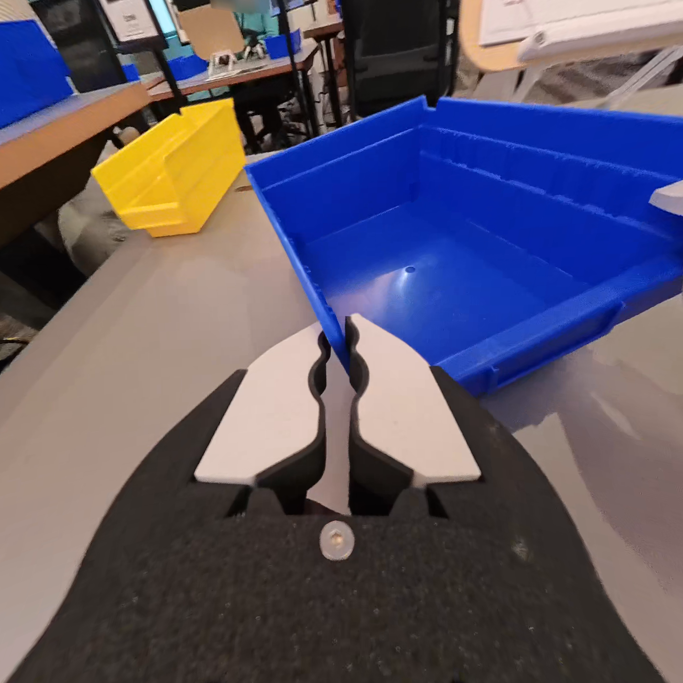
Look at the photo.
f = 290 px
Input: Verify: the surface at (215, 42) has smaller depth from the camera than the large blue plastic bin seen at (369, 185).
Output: no
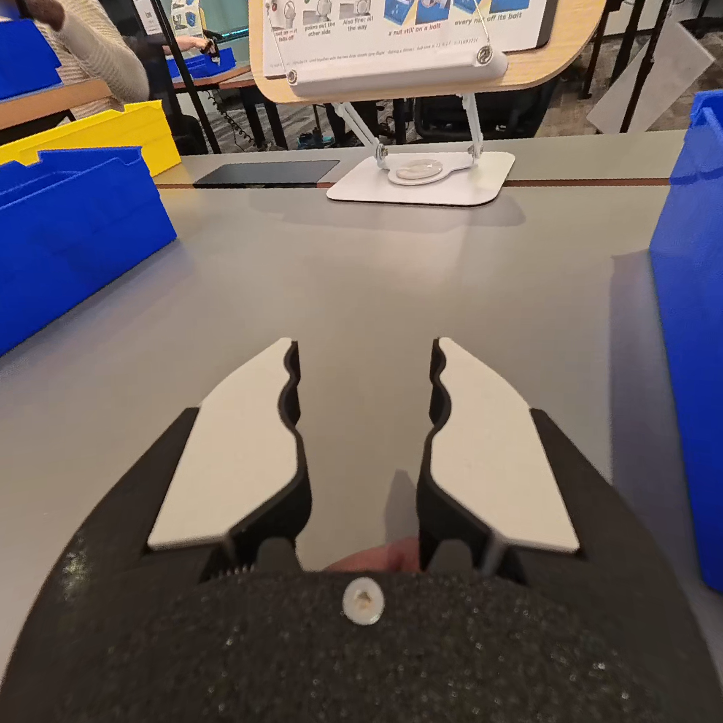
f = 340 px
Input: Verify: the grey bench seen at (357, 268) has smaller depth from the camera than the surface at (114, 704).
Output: no
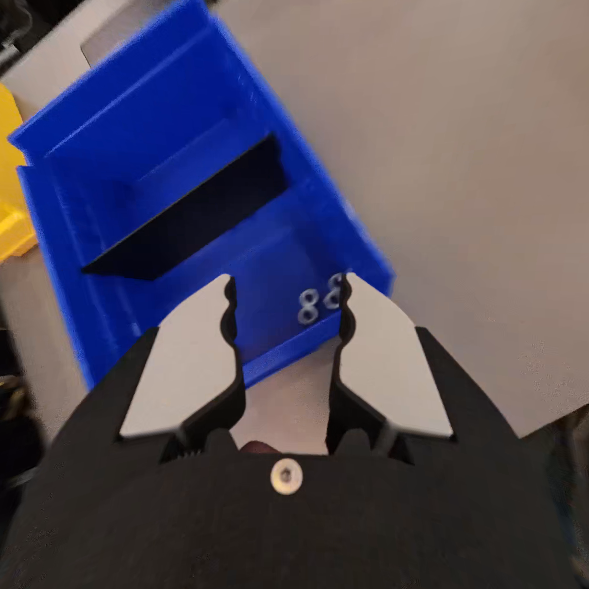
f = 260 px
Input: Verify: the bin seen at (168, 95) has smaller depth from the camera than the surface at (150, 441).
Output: no
